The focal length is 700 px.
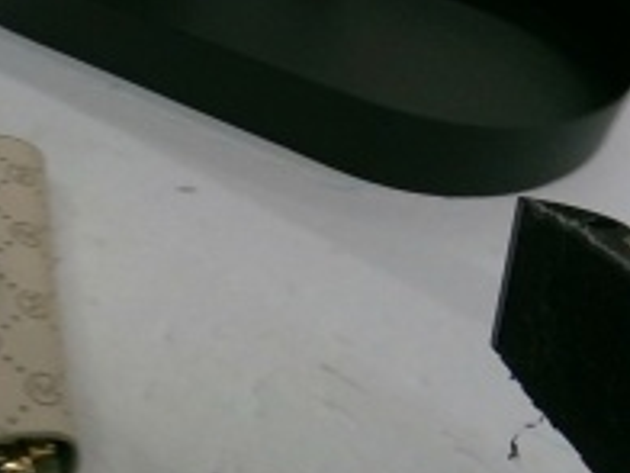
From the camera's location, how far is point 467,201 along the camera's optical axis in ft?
0.81

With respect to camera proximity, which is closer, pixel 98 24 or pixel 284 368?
pixel 284 368

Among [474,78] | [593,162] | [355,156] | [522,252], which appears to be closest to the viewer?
[522,252]

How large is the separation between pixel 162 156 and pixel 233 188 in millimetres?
28

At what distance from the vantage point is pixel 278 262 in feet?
0.70

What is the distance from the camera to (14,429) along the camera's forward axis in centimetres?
13.6

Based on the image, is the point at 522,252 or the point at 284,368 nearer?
the point at 522,252

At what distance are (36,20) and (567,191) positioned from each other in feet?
0.67

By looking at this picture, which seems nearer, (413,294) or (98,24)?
(413,294)

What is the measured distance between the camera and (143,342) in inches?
7.27

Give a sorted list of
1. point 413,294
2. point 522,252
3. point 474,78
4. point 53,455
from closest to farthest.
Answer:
1. point 522,252
2. point 53,455
3. point 413,294
4. point 474,78

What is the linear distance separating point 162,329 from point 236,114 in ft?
0.30

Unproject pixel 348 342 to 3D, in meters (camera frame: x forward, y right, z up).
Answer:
(0.198, 0.009, -0.030)

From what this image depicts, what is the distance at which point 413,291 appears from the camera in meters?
0.21

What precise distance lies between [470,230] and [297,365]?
0.08m

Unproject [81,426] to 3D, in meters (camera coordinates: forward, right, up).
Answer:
(0.164, -0.058, -0.047)

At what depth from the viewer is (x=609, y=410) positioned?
0.308 feet

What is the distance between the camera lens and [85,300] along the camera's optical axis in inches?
7.49

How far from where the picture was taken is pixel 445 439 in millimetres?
182

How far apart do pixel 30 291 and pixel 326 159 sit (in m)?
0.12

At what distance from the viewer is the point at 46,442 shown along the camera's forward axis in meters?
0.14

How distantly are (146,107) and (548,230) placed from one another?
0.18m

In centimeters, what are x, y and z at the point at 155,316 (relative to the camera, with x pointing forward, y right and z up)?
(19.1, -4.5, -2.2)
